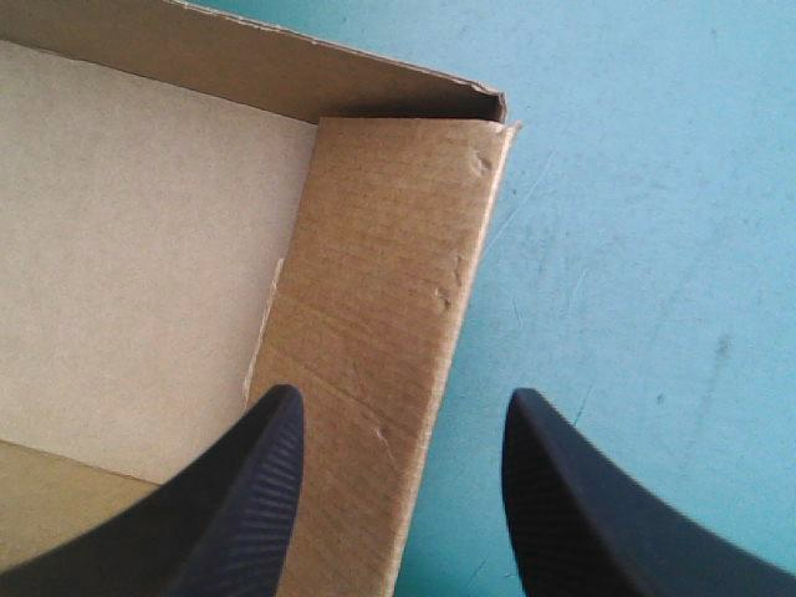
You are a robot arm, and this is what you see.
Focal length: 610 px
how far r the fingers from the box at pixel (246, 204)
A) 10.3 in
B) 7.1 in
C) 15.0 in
B) 7.1 in
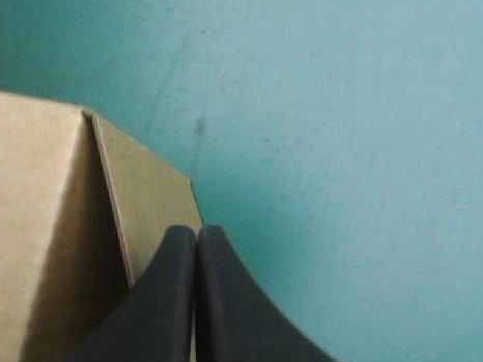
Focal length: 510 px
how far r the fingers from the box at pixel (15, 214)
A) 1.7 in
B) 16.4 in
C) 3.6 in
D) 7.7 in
A) 1.7 in
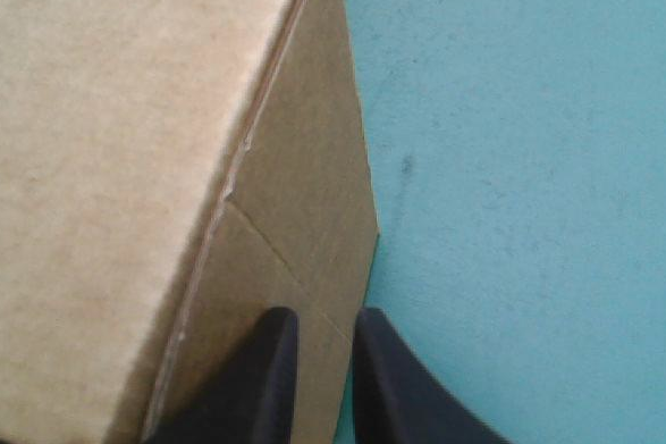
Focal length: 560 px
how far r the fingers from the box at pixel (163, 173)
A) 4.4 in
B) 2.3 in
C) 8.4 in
B) 2.3 in
